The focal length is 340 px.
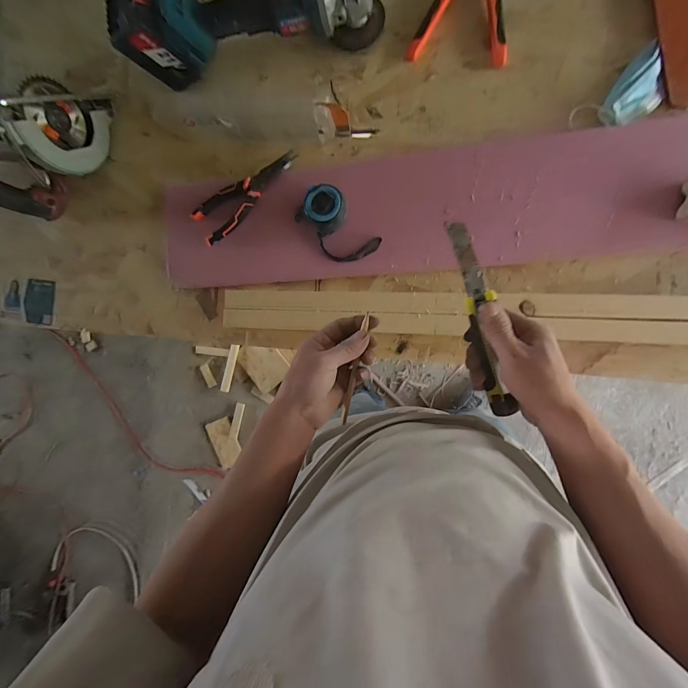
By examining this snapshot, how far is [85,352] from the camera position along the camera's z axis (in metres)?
1.580

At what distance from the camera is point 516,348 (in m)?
0.307

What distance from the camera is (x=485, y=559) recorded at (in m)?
0.202

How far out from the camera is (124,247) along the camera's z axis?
0.573 meters

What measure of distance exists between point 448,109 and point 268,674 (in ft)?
2.073

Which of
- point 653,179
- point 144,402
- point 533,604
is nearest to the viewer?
point 533,604

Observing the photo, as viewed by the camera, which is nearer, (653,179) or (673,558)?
(673,558)

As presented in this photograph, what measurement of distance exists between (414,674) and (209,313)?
509 millimetres

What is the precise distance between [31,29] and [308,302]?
715mm

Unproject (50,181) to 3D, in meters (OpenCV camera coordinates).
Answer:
(-0.501, -0.277, 0.576)

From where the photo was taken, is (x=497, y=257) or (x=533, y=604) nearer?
(x=533, y=604)

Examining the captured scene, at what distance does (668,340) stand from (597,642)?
0.492 m

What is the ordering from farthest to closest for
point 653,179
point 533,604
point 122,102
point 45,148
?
point 122,102 > point 45,148 > point 653,179 > point 533,604

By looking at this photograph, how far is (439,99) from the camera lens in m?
0.500

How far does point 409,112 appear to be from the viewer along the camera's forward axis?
0.507 metres

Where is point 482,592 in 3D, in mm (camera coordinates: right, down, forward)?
(76, 136, 185)

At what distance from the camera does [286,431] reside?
0.334 meters

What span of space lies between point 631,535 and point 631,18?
0.629 meters

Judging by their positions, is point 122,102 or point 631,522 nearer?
point 631,522

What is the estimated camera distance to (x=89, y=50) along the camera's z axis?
0.586m

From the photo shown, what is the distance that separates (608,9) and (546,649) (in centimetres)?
71.1

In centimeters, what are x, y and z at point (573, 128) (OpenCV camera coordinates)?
(31.1, -29.3, 45.8)

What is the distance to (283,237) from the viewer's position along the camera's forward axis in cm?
52.0
